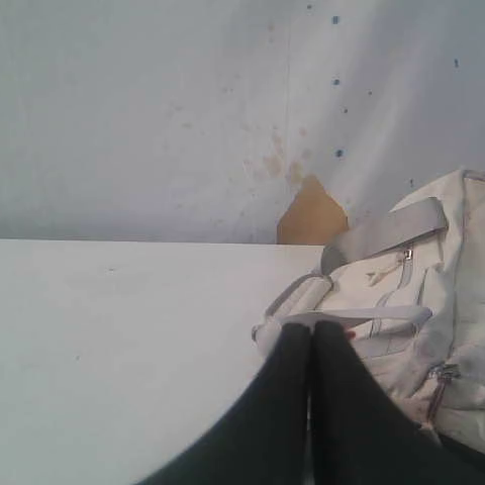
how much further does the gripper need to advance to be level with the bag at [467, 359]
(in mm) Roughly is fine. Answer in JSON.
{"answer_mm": 176}
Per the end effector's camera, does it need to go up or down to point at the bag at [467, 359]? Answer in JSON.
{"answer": "down"}
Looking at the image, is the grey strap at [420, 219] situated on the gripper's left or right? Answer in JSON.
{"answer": "right"}
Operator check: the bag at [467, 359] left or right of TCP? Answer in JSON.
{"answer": "right"}
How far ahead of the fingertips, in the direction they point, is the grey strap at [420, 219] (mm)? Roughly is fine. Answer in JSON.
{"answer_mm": 412}
